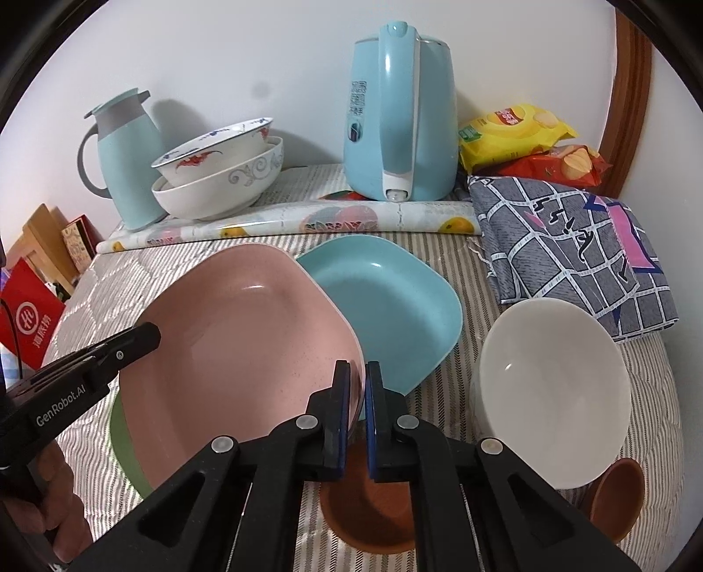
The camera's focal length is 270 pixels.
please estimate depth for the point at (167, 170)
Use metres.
0.239
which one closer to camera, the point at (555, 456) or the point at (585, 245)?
point at (555, 456)
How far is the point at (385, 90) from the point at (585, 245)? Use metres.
0.245
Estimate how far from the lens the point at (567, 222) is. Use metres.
0.211
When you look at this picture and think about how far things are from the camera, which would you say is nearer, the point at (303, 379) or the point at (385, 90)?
point at (303, 379)
